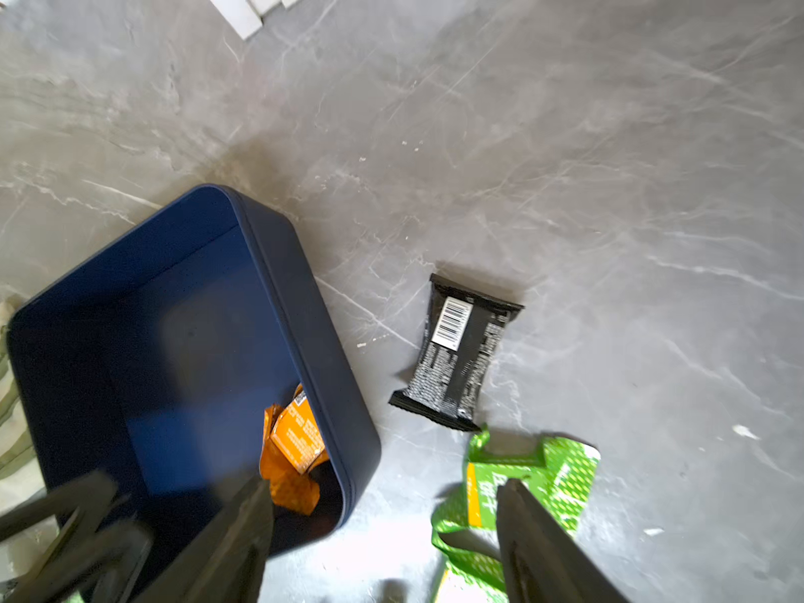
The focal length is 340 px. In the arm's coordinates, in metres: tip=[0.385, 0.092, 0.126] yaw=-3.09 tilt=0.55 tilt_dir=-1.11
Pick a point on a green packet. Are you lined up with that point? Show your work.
Green packet: at (559, 470)
Spot straight below the gripper: (418, 403)
Offset right in the image ≈ 0.077 m
Offset up in the image ≈ -0.033 m
Image right, in the arm's axes = (cos(yaw), sin(yaw)) = (cos(-3.09), sin(-3.09)) = (-0.999, -0.052)
Image up, in the arm's axes = (-sin(yaw), cos(yaw)) = (0.052, -0.999)
Move = offset right * image right + offset up * image up = 0.077 * (-0.999, -0.052) + (-0.033) * (0.052, -0.999) = (-0.079, 0.029) m
Goal = tip + move = (0.385, 0.092) + (-0.079, 0.029) = (0.306, 0.121) m
Distance to move = sqrt((-0.079)^2 + 0.029^2) = 0.084 m
Lined up (within 0.02 m)? 0.084 >= 0.02, so no
